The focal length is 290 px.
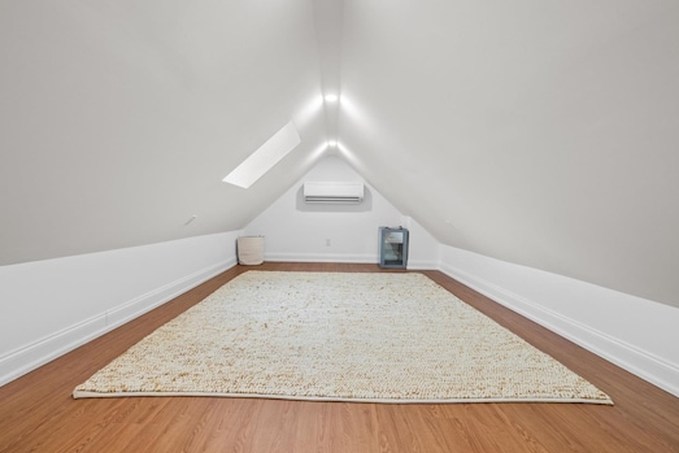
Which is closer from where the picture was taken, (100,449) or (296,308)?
(100,449)

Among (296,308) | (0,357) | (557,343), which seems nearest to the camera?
(0,357)

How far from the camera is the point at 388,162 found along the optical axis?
3.37 m

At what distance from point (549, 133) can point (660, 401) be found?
1650mm

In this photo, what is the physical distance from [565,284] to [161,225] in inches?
143

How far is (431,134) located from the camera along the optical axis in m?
2.03

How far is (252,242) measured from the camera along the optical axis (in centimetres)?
516

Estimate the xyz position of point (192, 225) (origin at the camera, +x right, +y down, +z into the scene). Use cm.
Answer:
(-174, -2, 330)

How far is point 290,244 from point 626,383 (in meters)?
4.74

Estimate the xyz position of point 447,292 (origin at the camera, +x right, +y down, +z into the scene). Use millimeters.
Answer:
(1335, 827, 3639)

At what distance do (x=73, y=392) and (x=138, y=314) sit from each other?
4.08ft

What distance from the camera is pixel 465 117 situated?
5.21 ft

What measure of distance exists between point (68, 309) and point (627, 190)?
3.26 m

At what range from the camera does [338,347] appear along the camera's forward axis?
82.7 inches

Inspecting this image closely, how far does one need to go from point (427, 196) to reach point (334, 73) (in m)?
1.71

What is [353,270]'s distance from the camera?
16.2 feet

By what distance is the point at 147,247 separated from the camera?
2.83 m

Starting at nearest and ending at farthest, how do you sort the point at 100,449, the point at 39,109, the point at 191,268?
1. the point at 39,109
2. the point at 100,449
3. the point at 191,268

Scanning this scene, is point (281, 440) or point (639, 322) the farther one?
point (639, 322)

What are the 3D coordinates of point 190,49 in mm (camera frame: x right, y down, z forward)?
(-653, -768, 1206)

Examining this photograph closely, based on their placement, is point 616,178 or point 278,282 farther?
point 278,282

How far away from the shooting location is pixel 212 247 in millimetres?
4359

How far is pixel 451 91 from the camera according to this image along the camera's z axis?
1.48 m
